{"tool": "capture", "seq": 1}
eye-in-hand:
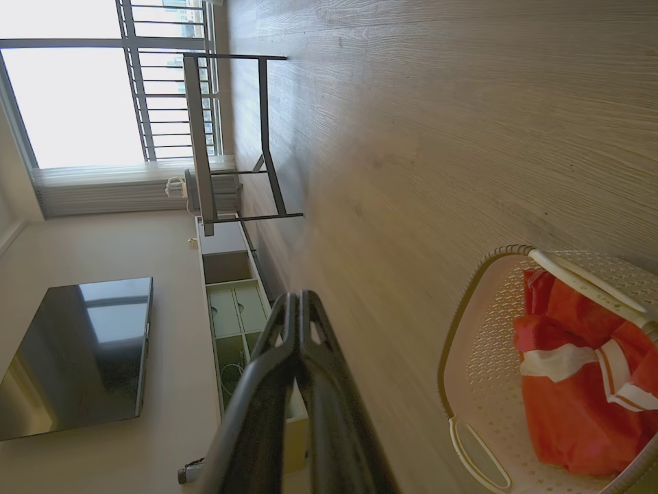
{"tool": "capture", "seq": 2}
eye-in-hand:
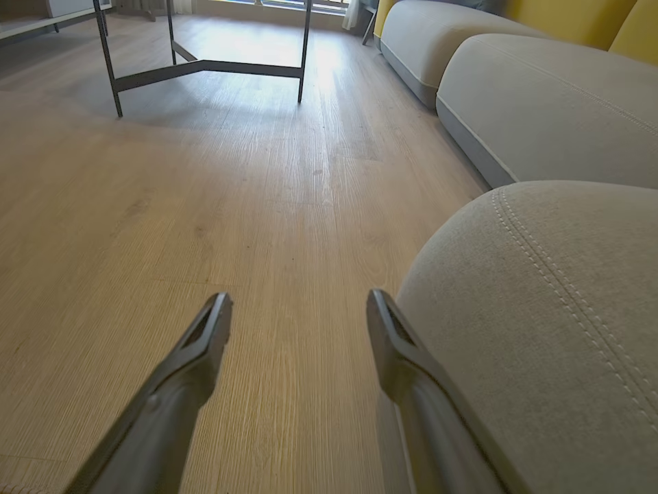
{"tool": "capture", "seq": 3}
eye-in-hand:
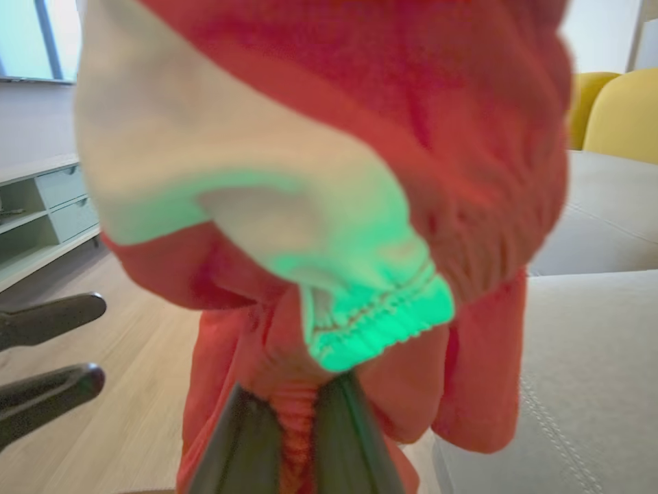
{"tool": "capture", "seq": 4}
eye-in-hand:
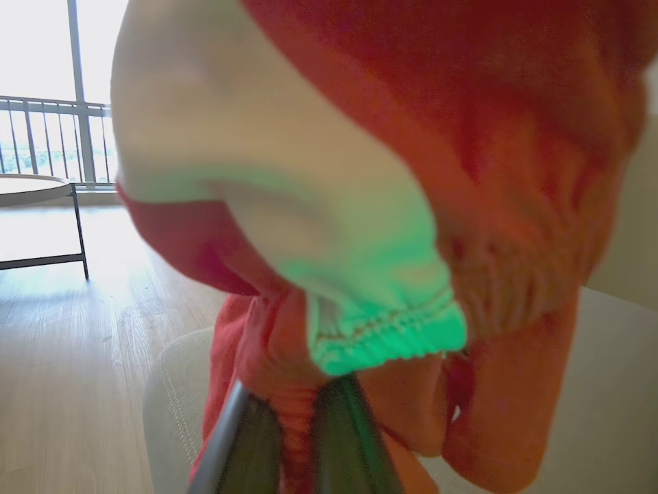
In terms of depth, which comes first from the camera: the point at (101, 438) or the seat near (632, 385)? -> The seat near (632, 385) is closer to the camera.
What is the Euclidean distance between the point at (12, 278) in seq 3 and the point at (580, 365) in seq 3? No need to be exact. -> It comes to 1.6 metres.
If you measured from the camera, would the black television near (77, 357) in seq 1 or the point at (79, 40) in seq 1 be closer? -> The black television near (77, 357) in seq 1, it seems.
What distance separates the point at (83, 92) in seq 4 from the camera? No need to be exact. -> 2.9 metres from the camera.
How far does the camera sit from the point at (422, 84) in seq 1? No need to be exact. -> 0.7 metres.
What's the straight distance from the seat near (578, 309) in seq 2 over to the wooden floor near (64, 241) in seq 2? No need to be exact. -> Somewhere around 0.8 metres.
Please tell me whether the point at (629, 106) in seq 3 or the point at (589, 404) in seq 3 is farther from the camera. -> I'd go with the point at (629, 106) in seq 3.
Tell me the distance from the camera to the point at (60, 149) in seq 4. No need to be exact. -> It's roughly 2.8 metres from the lens.
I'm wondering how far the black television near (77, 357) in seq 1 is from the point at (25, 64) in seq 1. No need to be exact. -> They're about 2.8 metres apart.
